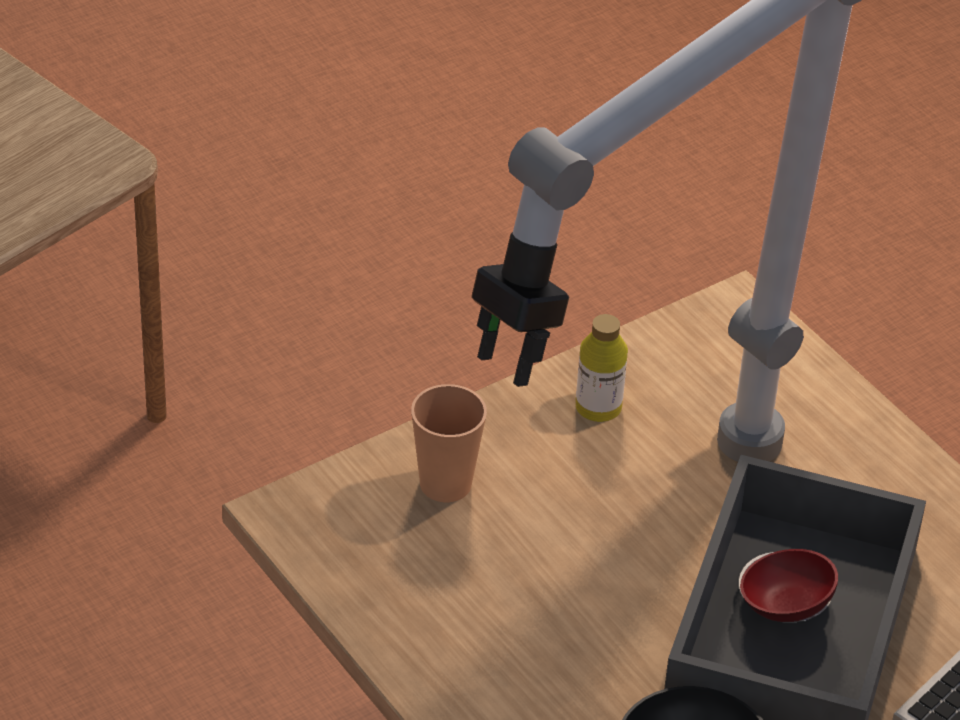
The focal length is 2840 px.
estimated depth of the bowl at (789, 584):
2.94 m
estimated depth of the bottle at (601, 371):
3.09 m
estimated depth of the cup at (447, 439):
2.96 m
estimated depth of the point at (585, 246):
4.31 m
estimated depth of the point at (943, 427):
4.05 m
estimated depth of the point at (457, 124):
4.51 m
